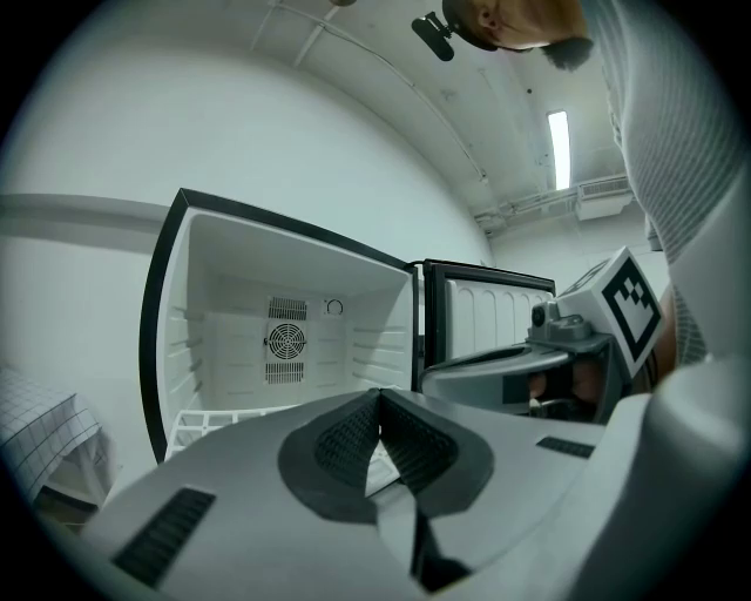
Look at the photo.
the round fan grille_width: 8.2 cm.
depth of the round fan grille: 37.2 cm.
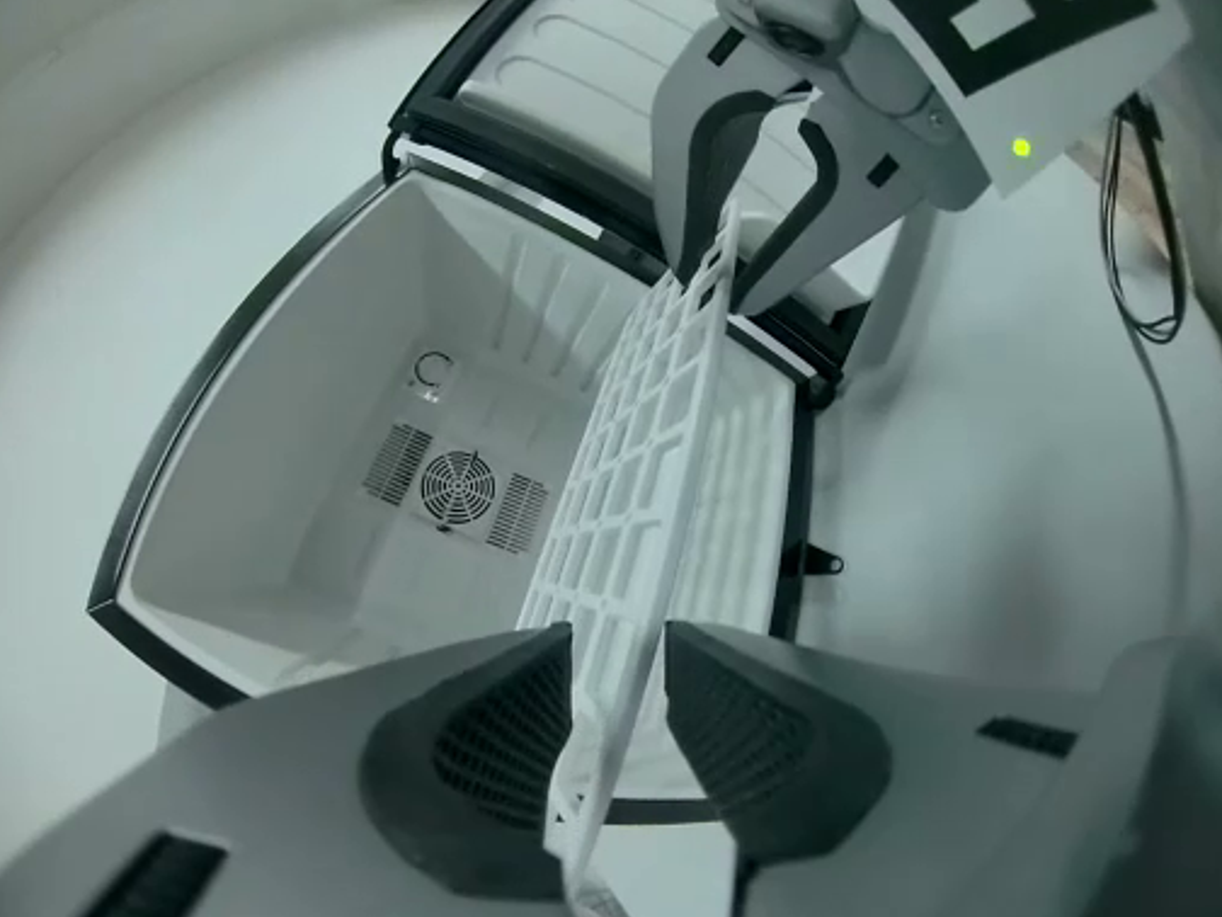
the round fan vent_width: 8.0 cm.
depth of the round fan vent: 38.4 cm.
